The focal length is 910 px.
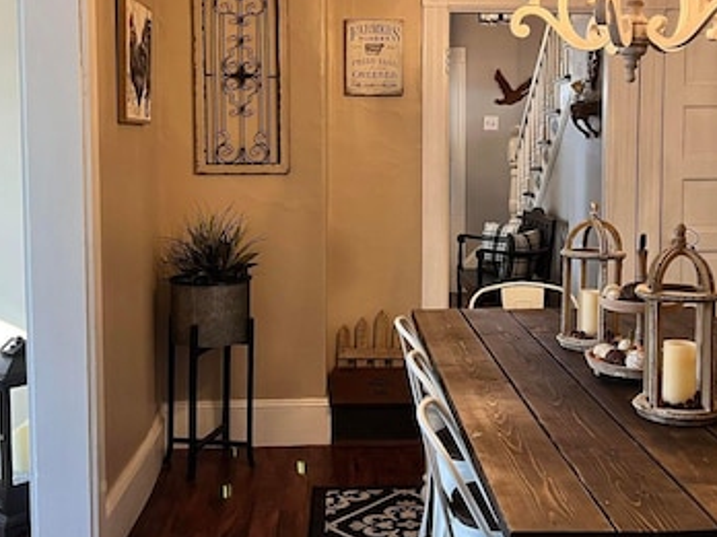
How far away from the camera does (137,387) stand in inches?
142

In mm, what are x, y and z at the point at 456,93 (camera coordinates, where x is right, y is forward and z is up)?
(898, 8203, 1605)

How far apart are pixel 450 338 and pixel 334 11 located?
6.47 ft

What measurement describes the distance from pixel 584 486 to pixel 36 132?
6.33ft

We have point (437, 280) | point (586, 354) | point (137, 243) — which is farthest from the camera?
point (437, 280)

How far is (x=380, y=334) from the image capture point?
4.40 m

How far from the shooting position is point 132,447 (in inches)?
138

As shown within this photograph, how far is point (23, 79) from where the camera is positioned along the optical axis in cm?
273

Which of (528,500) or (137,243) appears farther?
(137,243)

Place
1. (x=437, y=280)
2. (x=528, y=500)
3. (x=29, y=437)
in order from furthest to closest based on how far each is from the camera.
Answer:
(x=437, y=280)
(x=29, y=437)
(x=528, y=500)

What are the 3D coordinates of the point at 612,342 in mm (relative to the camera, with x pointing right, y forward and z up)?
(677, 2401, -196)

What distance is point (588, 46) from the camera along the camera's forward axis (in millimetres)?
2655

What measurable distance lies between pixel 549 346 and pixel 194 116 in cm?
207

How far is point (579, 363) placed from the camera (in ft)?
8.28

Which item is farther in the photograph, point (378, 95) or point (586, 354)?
point (378, 95)

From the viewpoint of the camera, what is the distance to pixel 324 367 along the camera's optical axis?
13.9 ft

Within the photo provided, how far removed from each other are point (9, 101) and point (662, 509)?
2.71 m

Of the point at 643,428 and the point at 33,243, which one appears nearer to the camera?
the point at 643,428

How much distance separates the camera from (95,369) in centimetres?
292

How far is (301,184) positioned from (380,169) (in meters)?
0.41

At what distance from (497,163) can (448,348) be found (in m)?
5.97

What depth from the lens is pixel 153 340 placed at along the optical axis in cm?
396

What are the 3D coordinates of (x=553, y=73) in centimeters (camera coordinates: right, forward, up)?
(150, 684, 151)
